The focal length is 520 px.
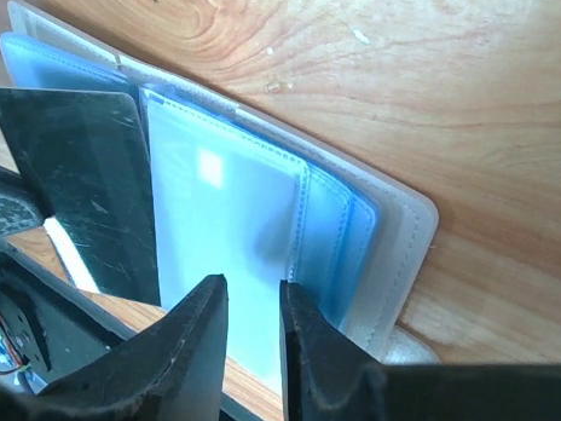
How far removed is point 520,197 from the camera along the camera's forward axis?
10.1 cm

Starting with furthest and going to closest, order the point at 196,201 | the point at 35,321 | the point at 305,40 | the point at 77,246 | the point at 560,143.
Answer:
the point at 35,321 > the point at 77,246 > the point at 196,201 > the point at 305,40 > the point at 560,143

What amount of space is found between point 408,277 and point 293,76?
2.16 inches

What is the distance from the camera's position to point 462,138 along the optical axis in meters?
0.10

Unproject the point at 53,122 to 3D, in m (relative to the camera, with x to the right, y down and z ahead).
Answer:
(-0.070, -0.027, 0.159)

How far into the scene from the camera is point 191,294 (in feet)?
0.43

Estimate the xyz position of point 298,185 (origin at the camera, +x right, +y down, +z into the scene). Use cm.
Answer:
(0.4, -0.6, 13.0)

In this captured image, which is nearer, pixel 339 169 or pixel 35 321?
pixel 339 169

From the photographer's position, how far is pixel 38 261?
0.30 meters

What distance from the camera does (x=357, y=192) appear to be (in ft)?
0.40

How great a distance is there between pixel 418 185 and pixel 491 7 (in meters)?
0.04

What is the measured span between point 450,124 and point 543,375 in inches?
3.01

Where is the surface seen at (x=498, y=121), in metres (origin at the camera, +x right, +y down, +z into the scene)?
(0.040, -0.016, 0.097)

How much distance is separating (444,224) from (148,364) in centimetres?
6.9

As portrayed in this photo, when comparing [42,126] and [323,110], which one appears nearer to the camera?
[323,110]

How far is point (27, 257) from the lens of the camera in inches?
12.87

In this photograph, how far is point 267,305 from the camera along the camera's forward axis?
16.2 centimetres

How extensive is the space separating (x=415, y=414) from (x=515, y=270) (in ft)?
0.28

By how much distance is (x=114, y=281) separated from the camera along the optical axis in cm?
19.9

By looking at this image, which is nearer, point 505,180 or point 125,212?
point 505,180

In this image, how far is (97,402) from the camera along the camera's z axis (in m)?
0.07

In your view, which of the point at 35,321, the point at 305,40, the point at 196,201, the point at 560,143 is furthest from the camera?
the point at 35,321

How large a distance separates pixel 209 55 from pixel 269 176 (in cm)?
3.5
